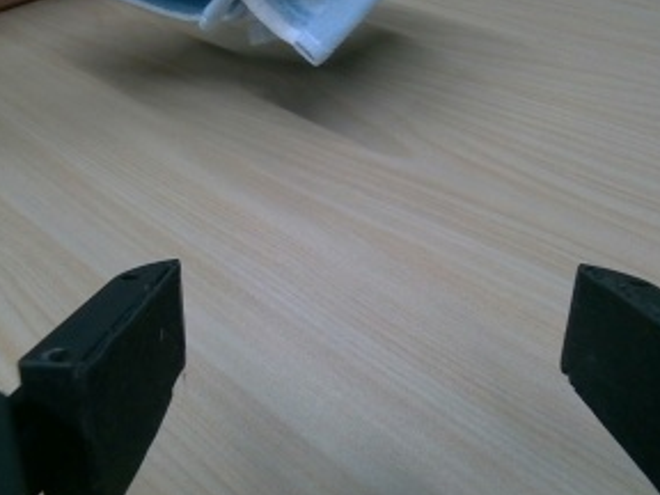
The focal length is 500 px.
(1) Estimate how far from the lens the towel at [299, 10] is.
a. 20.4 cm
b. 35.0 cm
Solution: a. 20.4 cm
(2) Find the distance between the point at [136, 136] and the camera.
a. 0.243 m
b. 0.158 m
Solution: a. 0.243 m
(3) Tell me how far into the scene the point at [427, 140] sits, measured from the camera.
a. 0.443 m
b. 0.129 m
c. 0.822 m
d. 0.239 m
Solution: d. 0.239 m
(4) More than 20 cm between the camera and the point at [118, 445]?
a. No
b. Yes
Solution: a. No
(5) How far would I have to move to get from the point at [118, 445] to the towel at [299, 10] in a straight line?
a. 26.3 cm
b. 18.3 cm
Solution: b. 18.3 cm
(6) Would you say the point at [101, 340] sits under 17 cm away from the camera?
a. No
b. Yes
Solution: b. Yes
